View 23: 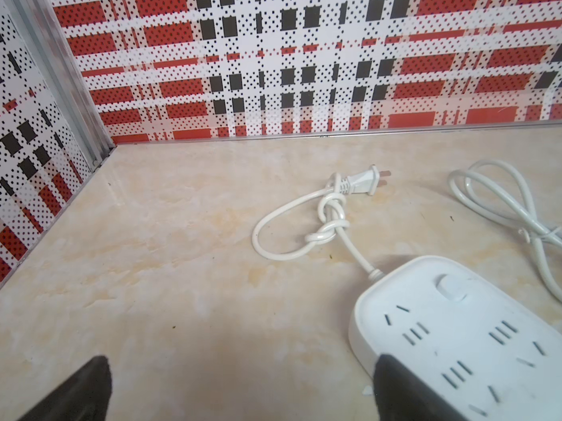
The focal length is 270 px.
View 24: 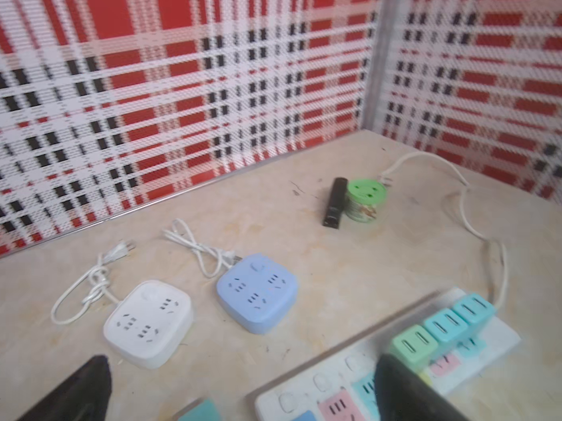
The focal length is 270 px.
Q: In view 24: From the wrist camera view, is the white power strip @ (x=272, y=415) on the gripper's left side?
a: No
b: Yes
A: a
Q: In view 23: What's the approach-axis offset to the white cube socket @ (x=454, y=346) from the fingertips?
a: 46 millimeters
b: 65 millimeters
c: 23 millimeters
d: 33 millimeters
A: a
